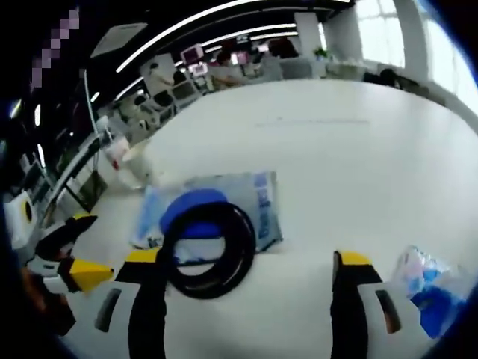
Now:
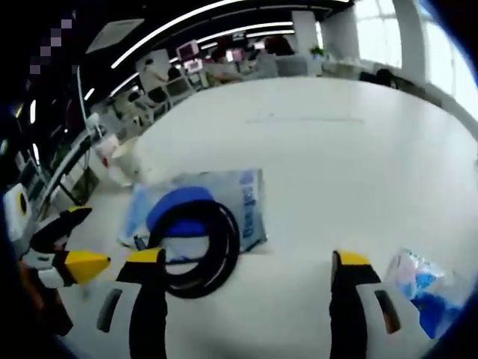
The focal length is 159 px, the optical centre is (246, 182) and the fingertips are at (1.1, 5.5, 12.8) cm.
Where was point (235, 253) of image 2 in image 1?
[251, 253]
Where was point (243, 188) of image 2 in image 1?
[258, 191]
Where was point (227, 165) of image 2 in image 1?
[238, 168]
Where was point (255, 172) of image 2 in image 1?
[269, 174]
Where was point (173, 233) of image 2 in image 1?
[188, 235]
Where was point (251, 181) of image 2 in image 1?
[265, 183]
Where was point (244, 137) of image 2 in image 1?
[254, 141]
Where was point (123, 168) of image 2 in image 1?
[134, 171]
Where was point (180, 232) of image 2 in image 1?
[195, 234]
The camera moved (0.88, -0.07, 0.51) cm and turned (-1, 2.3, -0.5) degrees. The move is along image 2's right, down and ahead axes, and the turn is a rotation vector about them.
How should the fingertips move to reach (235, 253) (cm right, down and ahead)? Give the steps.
Same point in image 1: (251, 253)
Lens distortion: small
Without the rotation = (251, 253) rotated by (1, -2.3, 0.5) degrees = (244, 250)
Shift in x = 244 - 235 = 9 px, too small to triangulate
Depth by eye ≈ 13.6 cm
Right of the camera ≈ -1.0 cm
Down from the camera ≈ 6.6 cm
Offset = (right, down, depth) - fingertips = (-1.0, 6.6, 13.6) - (1.1, 5.5, 12.8) = (-2.1, 1.1, 0.8) cm
Would closing now pinch that exact spot? maybe
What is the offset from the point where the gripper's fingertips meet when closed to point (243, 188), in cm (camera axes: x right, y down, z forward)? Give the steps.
Same point in image 1: (258, 191)
Lens distortion: small
Without the rotation = (258, 191) rotated by (1, -2.3, 0.5) degrees = (252, 188)
Shift in x = 252 - 243 = 9 px, too small to triangulate
Depth by eye ≈ 17.9 cm
Right of the camera = (x - centre x) · depth / focal length = (243 - 246) · 17.9 / 159 = -0.3 cm
Down from the camera = (y - centre y) · depth / focal length = (188 - 182) · 17.9 / 159 = 0.7 cm
Offset = (right, down, depth) - fingertips = (-0.3, 0.7, 17.9) - (1.1, 5.5, 12.8) = (-1.4, -4.8, 5.1) cm
Would closing now pinch that exact spot? no
